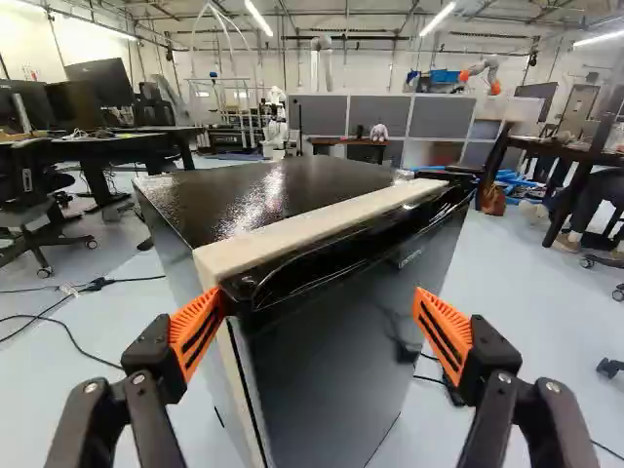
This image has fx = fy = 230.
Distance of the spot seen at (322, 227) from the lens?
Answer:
Its depth is about 0.8 ft.
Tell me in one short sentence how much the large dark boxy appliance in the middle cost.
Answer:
The photo can't show what the appliance cost.
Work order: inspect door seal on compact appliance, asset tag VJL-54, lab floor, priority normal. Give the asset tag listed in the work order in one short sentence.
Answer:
The asset tag listed is VJL-54.
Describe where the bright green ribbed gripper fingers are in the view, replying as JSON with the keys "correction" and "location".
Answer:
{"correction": "the ribbed gripper fingers are orange, not green", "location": "one on the left and one on the right, in the lower part of the view"}
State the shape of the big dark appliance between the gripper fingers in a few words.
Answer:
A rectangular box
